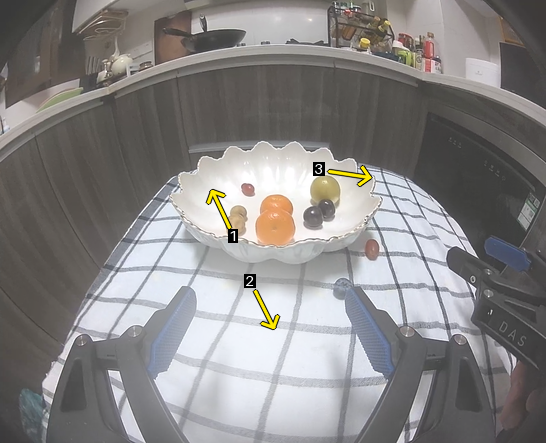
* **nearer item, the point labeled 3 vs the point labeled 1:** The point labeled 3.
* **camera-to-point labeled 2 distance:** 0.18m.
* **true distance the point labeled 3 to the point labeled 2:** 0.24m.
